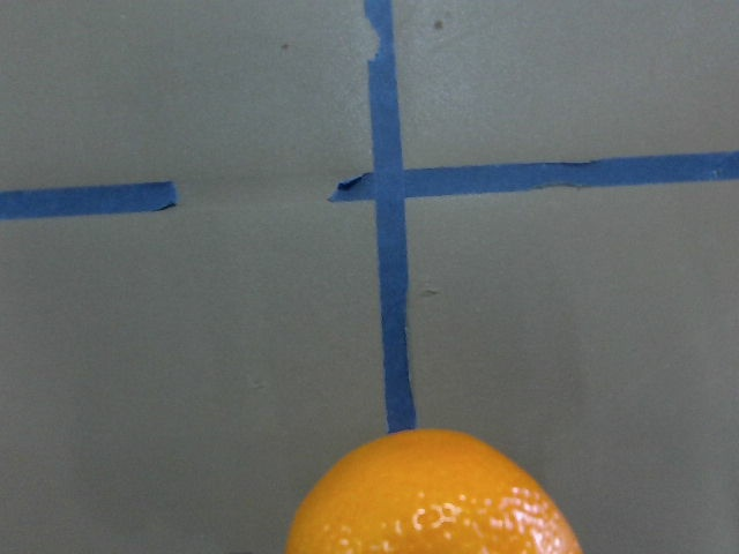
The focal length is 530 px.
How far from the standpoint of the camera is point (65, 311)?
0.18 metres

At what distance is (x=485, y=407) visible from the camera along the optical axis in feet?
0.57

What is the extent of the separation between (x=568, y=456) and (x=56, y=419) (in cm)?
16.6

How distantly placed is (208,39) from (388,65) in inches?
2.55

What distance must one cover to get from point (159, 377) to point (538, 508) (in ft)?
0.40

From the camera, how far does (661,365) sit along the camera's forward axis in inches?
6.95

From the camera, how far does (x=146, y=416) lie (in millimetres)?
173

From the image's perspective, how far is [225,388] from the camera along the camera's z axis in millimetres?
175

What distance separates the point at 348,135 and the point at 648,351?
0.409ft

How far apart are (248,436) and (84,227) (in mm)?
90

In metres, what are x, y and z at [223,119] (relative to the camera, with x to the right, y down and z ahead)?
(-0.051, -0.054, 0.186)

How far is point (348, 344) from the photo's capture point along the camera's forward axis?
177 millimetres

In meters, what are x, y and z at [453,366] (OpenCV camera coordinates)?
(0.027, 0.030, 0.176)

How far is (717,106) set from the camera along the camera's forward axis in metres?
0.19

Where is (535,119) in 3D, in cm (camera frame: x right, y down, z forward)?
(5.8, -5.5, 18.7)

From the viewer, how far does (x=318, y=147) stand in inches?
7.29

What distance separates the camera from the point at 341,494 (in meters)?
0.15

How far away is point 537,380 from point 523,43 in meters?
0.12
